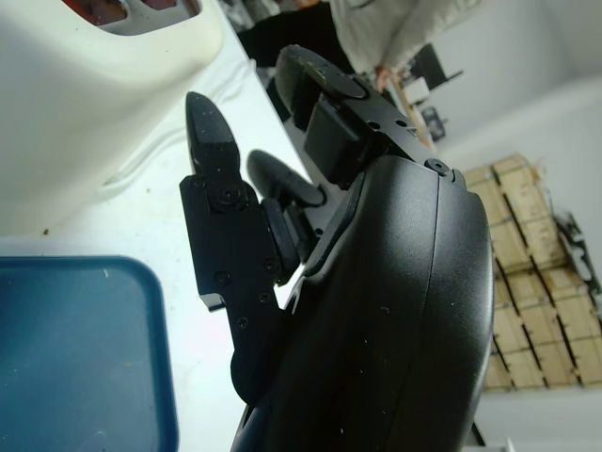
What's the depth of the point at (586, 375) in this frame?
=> Somewhere near 2.709 m.
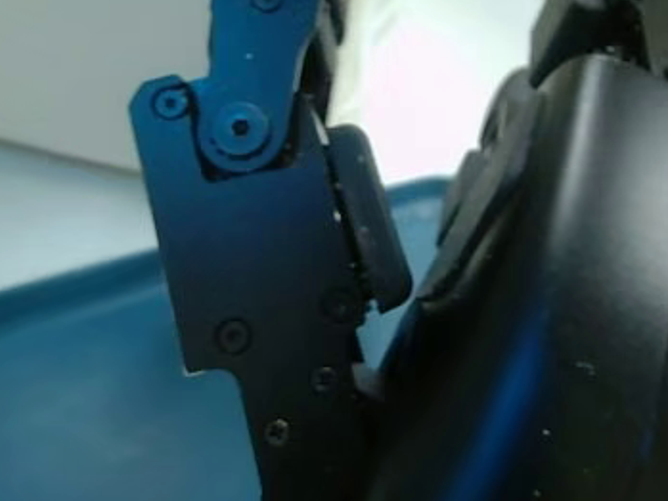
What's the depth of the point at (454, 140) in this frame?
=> Somewhere near 0.306 m.
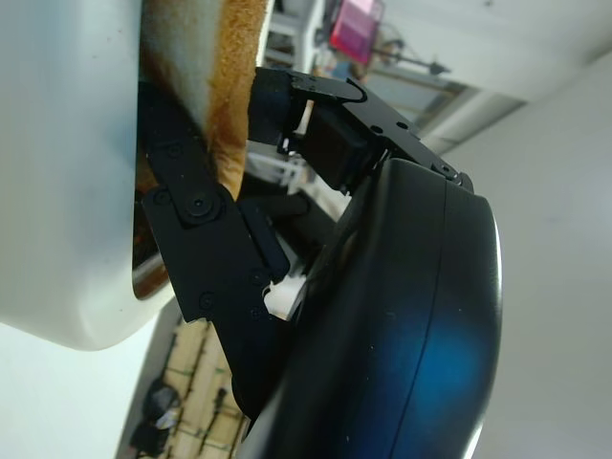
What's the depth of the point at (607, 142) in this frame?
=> Somewhere near 2.264 m.
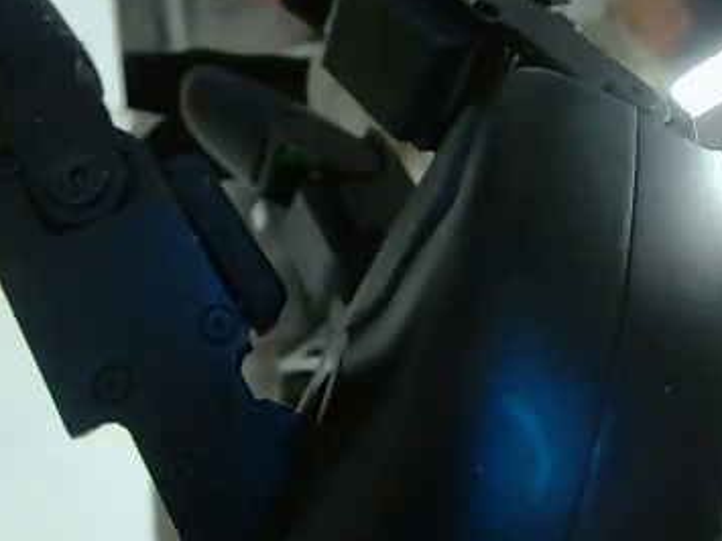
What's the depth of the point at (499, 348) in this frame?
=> Somewhere near 0.061 m.
